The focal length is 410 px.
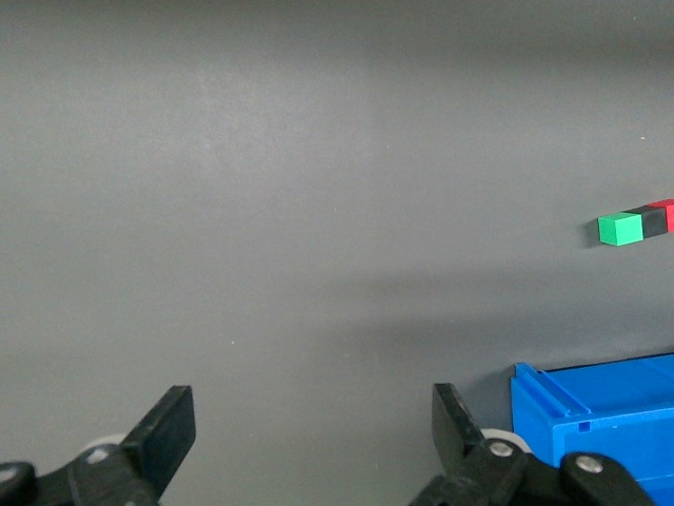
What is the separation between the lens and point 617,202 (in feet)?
1.835

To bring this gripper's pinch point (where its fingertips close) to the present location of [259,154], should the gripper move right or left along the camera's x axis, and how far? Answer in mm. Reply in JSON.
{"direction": "left", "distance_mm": 94}

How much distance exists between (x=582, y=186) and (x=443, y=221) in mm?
198

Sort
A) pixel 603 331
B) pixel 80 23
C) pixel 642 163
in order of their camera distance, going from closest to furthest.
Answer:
1. pixel 80 23
2. pixel 642 163
3. pixel 603 331

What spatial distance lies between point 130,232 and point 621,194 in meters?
0.669

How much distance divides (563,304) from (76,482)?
617 mm

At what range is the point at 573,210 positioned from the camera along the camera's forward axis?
559mm

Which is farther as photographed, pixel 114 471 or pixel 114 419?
pixel 114 419

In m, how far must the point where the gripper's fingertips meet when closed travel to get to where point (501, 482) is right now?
0.087

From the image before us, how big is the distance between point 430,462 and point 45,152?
684 mm

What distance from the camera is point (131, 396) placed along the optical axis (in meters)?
0.576

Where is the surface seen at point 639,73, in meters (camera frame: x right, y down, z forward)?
(0.393, -0.242, 0.532)

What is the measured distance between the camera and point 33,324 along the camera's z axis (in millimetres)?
553

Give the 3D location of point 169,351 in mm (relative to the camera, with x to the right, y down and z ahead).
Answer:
(-239, 131, 568)

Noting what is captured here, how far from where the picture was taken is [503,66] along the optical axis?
0.523m

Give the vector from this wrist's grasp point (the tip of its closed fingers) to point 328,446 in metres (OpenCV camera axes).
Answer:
(-0.008, 0.217, 0.438)

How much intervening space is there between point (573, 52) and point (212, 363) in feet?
2.092

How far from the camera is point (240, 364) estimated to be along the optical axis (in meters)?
0.575

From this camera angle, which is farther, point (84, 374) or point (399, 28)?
point (84, 374)

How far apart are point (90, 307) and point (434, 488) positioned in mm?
591

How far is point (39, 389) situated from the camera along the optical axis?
56.9cm

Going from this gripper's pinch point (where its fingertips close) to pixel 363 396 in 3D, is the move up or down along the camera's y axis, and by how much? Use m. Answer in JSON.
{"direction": "down", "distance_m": 0.140}

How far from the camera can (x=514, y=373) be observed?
0.594 metres

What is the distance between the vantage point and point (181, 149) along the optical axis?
0.523 metres

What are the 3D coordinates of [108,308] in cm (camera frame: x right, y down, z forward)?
(-31.6, 6.9, 55.4)

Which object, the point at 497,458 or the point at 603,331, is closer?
the point at 497,458

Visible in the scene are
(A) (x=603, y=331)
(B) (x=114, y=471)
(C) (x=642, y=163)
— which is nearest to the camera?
(B) (x=114, y=471)
